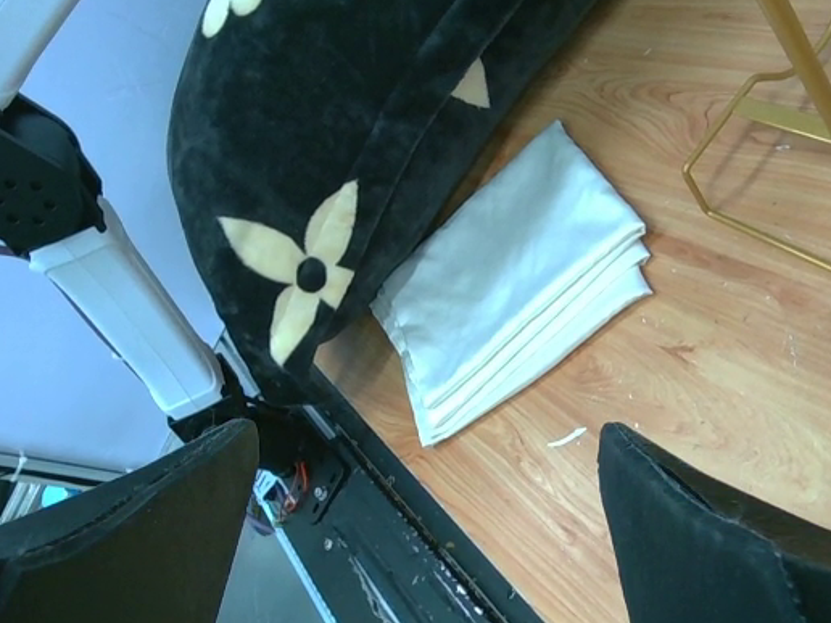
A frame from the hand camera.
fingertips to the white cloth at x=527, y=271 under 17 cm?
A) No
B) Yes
A)
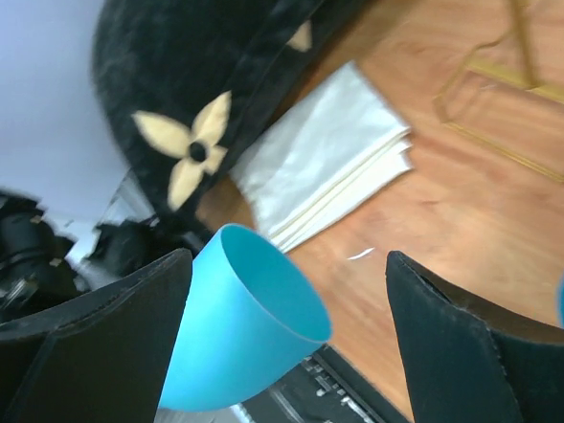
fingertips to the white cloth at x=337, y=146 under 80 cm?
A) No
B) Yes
B)
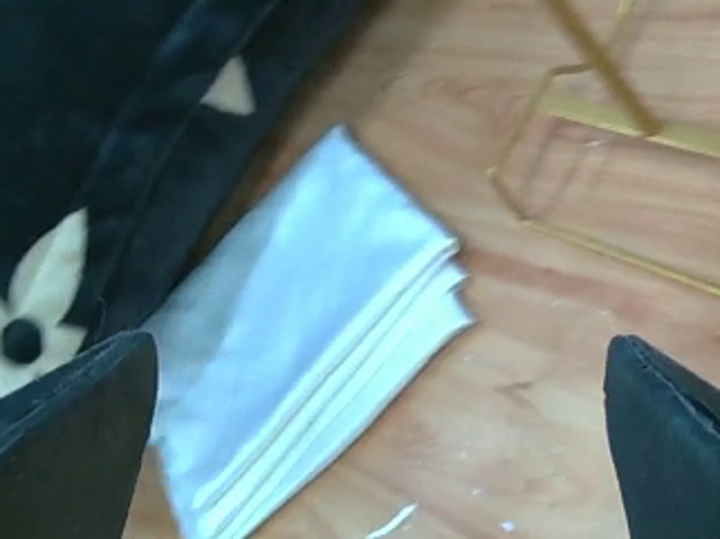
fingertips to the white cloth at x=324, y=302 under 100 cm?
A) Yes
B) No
A)
